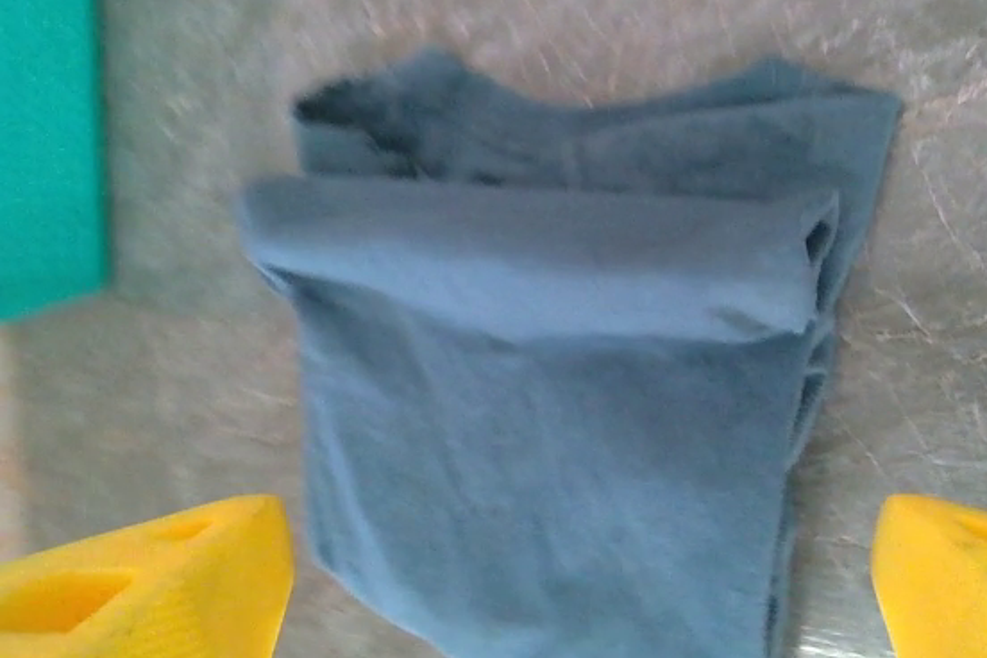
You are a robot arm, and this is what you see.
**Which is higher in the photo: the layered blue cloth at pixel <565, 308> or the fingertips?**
the layered blue cloth at pixel <565, 308>

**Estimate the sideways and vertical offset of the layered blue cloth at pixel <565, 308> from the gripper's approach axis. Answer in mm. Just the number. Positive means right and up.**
-4, -30

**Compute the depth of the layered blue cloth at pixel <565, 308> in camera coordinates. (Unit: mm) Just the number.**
208

